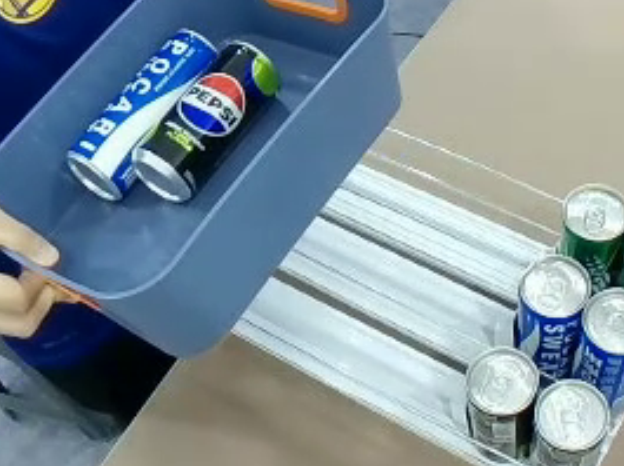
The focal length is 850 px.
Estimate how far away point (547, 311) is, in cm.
58.8
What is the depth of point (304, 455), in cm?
71.3
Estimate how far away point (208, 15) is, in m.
0.63
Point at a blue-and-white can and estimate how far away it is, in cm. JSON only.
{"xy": [615, 321], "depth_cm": 57.6}
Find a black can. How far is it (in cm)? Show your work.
Location: (213, 114)
Opposite edges: (151, 189), (264, 54)
Size in pixels = sqrt((264 - 151)^2 + (189 - 54)^2) = 176 px
Real size: about 12.4 cm
Depth = focal length * real size / size in pixels = 850 * 12.4 / 176 = 59.9 cm
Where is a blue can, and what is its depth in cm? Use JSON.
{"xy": [104, 151], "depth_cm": 55.7}
